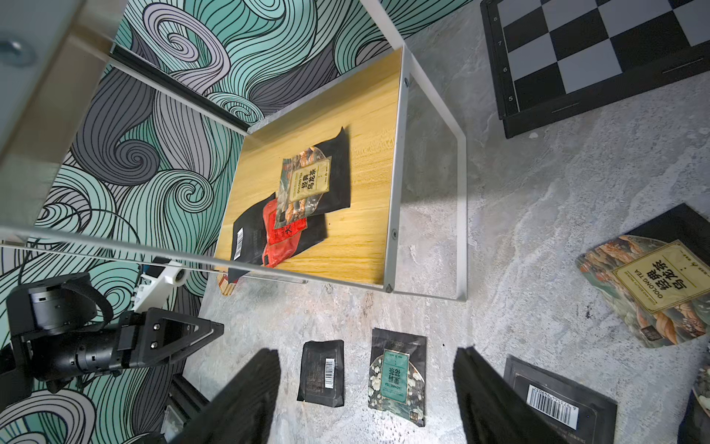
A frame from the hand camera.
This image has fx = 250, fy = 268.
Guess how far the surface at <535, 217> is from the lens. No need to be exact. 26 centimetres
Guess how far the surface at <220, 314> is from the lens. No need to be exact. 61 centimetres
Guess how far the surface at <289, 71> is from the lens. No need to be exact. 62 centimetres
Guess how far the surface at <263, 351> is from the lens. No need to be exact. 9 centimetres
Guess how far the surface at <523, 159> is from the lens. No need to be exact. 28 centimetres
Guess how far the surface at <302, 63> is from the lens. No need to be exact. 59 centimetres
